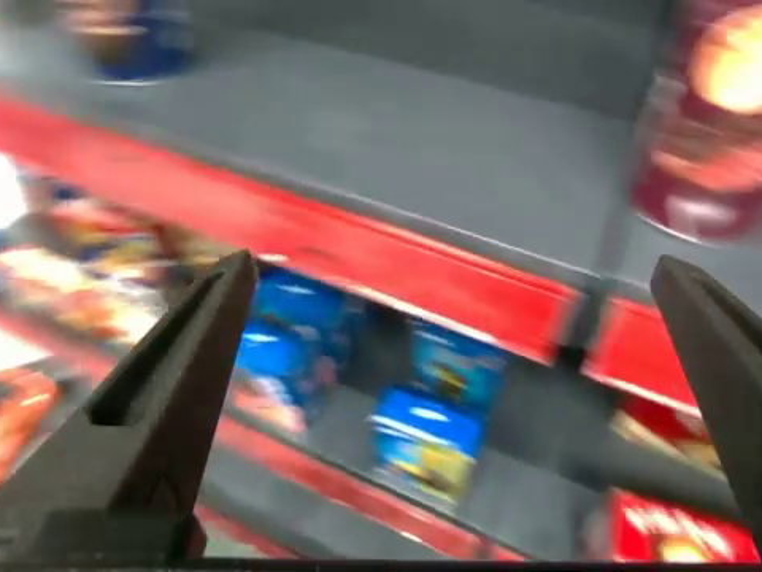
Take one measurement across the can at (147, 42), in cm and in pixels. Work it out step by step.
True span ≈ 7.3 cm
Edges: (81, 42), (192, 42)
Span in the image = 192 - 81 = 111 px
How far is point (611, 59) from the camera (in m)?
0.355
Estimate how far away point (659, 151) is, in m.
0.236
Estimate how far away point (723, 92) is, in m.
0.200
